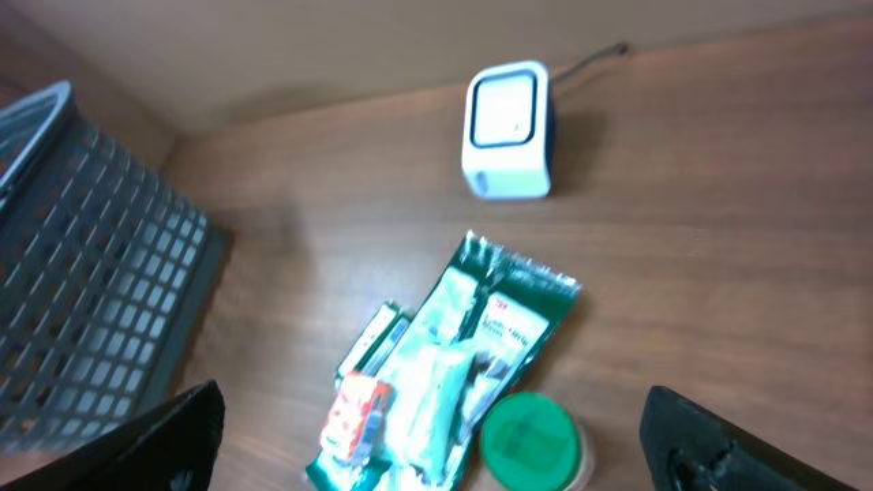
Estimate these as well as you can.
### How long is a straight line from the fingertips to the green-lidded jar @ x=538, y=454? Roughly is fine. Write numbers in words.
Twenty-three centimetres.

